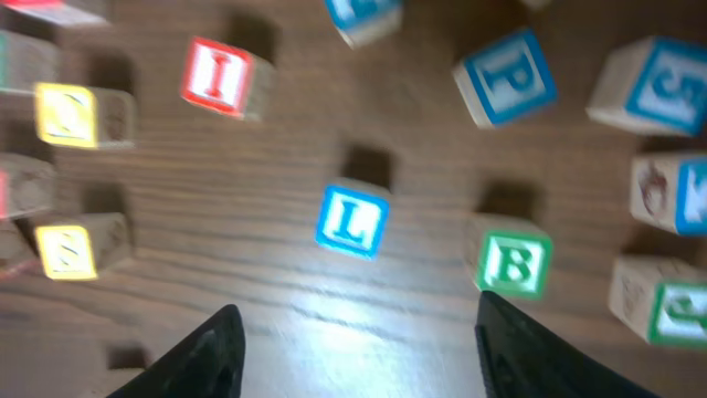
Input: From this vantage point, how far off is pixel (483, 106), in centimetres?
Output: 15.3 centimetres.
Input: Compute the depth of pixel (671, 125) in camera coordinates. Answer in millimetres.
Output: 146 millimetres.
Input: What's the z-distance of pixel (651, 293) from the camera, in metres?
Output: 0.161 metres.
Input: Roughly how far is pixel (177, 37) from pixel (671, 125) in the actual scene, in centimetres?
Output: 23.9 centimetres.
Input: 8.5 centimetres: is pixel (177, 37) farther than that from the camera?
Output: Yes.
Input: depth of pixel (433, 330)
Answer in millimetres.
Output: 207 millimetres.
